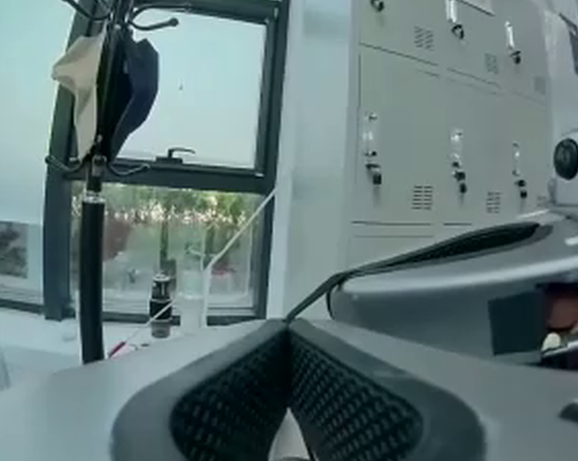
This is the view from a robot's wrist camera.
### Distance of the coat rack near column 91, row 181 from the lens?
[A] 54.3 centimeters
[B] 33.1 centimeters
[A]

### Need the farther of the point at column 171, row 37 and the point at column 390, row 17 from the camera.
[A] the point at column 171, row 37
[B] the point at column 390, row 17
[A]

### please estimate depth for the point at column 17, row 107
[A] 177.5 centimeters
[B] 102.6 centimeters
[B]

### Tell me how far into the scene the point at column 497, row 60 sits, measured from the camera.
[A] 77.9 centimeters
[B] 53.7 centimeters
[A]

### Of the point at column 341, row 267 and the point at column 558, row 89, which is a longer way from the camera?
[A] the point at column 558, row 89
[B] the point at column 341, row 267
[A]

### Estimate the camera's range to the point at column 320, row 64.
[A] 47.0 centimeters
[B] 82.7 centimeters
[B]

